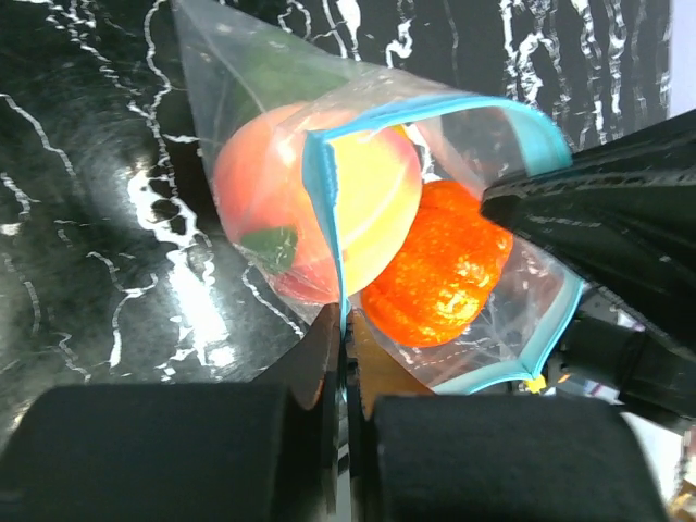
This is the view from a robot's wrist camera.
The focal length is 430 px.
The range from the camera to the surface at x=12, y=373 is 19.1 centimetres.
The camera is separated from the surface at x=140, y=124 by 20.1 centimetres.
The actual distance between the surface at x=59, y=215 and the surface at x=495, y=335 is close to 21.0 centimetres.
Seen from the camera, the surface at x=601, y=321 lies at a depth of 42.6 centimetres.
